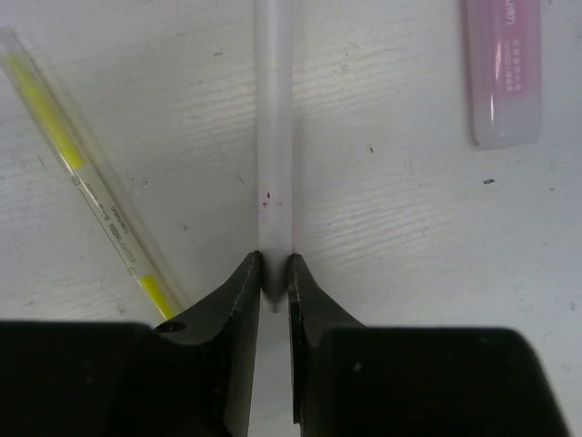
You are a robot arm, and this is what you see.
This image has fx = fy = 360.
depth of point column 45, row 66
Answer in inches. approximately 5.2 in
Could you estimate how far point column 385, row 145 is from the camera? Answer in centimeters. approximately 14.2 cm
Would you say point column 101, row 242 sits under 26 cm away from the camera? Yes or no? yes
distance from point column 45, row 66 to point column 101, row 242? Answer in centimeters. approximately 6.9 cm
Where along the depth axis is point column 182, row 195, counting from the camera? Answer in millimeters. approximately 144 mm
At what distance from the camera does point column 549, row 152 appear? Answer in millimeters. approximately 145 mm
